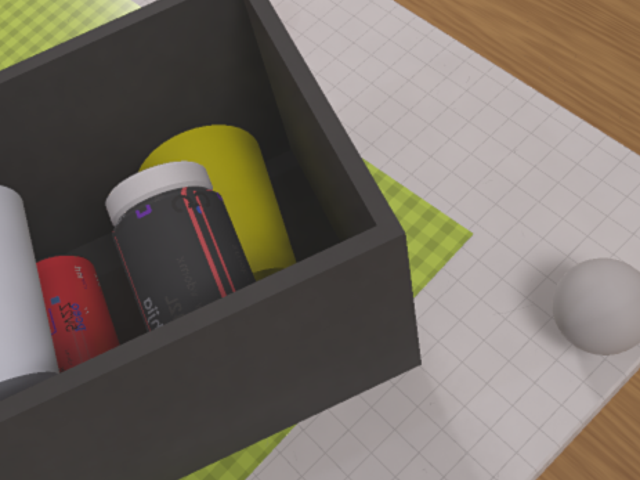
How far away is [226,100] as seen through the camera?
20.58 inches

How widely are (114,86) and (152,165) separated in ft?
0.183

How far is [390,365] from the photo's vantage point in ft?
1.578

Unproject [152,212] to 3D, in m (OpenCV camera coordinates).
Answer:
(-0.086, -0.014, 0.411)

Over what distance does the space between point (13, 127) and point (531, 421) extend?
0.351 metres

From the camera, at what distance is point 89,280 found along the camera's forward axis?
0.521m

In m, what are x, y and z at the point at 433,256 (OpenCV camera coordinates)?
(0.076, 0.011, 0.537)

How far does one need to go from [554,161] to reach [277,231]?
0.206 metres

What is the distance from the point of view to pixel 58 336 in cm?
48.7

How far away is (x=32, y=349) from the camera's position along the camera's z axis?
1.292 feet

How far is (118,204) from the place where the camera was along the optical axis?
423mm

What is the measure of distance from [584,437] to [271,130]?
699 mm

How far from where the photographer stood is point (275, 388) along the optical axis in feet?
1.429

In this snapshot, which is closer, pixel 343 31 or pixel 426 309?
pixel 426 309

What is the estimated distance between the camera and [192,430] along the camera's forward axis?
436 mm
